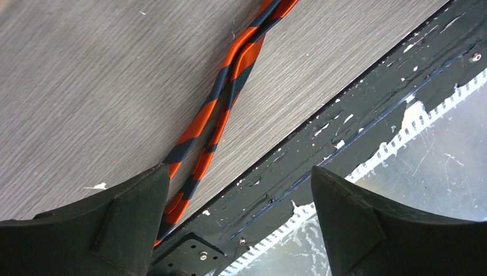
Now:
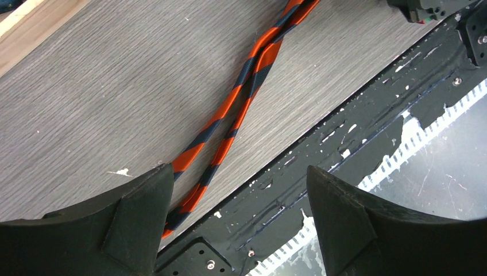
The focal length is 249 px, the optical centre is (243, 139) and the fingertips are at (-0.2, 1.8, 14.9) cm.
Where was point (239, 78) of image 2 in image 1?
[214, 91]
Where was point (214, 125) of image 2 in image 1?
[190, 142]
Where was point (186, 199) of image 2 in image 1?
[172, 206]
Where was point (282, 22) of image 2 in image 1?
[264, 17]
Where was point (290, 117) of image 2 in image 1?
[279, 114]
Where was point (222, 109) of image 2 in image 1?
[197, 125]
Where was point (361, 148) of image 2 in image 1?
[357, 138]
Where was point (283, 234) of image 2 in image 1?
[274, 223]
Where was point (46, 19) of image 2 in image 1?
out of view
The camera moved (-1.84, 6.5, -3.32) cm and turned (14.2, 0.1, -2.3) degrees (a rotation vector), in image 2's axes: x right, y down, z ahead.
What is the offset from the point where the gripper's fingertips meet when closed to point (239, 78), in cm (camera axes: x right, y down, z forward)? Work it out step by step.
In image 1: (214, 91)
Lens distortion: small
Without the rotation = (214, 91) rotated by (-14.2, -0.1, 2.3) degrees = (215, 152)
Shift in y = 152 − 78 = 74 px
Pixels from centre = 152 − 139 = 13 px
Depth = (focal length × move down − pixels from centre × move ahead) / shift = (249 × 6.5 − 13 × (-3.32)) / 74 = (1618.5 − (-43.16)) / 74 = 1661.66 / 74 = 22.5 cm
Right of the camera = (x − centre x) × depth / focal length = (239 − 243) × 22.5 / 249 = -0.4 cm
Down from the camera = (y − centre y) × depth / focal length = (78 − 139) × 22.5 / 249 = -5.5 cm
From the fingertips = (right, down, depth) − fingertips = (-0.4, -5.5, 22.5) − (-0.2, 1.8, 14.9) = (-0.2, -7.3, 7.6) cm
Between the fingers? no
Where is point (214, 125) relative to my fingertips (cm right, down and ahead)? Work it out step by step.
In image 1: (190, 142)
Lens distortion: small
Without the rotation = (190, 142) rotated by (-14.2, -0.1, 2.3) degrees = (186, 203)
Shift in y = 203 − 125 = 78 px
Pixels from centre = 203 − 139 = 64 px
Depth = (focal length × move down − pixels from centre × move ahead) / shift = (249 × 6.5 − 64 × (-3.32)) / 78 = (1618.5 − (-212.48)) / 78 = 1830.98 / 78 = 23.5 cm
Right of the camera = (x − centre x) × depth / focal length = (214 − 243) × 23.5 / 249 = -2.7 cm
Down from the camera = (y − centre y) × depth / focal length = (125 − 139) × 23.5 / 249 = -1.3 cm
From the fingertips = (right, down, depth) − fingertips = (-2.7, -1.3, 23.5) − (-0.2, 1.8, 14.9) = (-2.5, -3.1, 8.6) cm
Between the fingers? no
